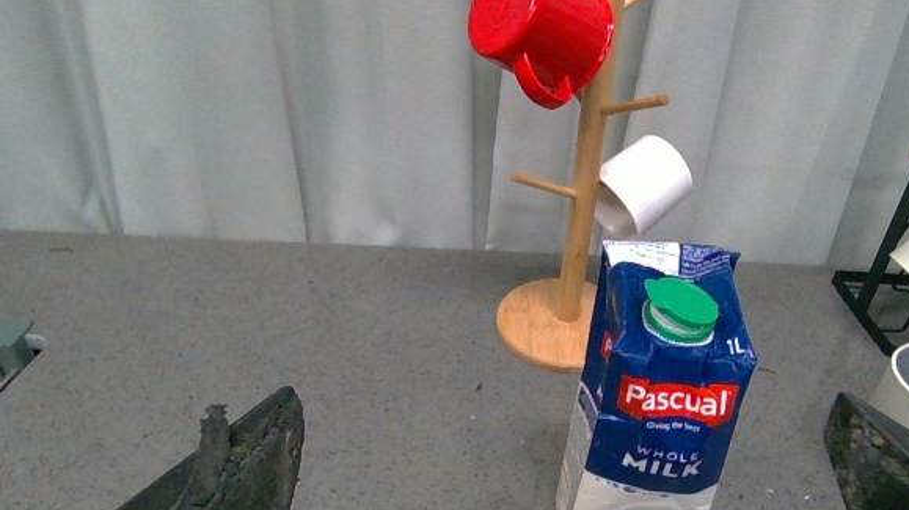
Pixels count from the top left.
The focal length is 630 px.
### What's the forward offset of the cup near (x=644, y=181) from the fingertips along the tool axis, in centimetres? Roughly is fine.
about 40 centimetres

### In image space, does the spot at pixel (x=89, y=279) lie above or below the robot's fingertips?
above

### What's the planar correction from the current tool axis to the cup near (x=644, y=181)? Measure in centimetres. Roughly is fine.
11 centimetres to the right and 10 centimetres down

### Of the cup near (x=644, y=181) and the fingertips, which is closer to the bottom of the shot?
the fingertips

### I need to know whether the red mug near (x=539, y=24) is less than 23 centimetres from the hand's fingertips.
no

